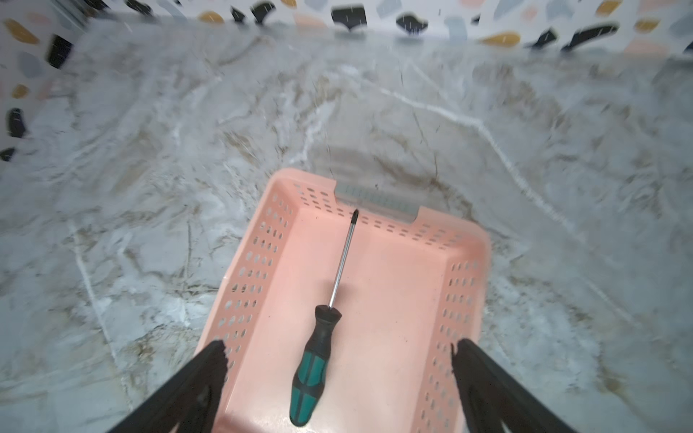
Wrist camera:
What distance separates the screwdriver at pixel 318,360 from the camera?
230 millimetres

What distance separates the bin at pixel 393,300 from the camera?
274 millimetres

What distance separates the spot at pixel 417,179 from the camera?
313 millimetres

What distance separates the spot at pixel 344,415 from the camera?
251 millimetres

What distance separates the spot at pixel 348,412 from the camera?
251 millimetres

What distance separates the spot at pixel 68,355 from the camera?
295 millimetres

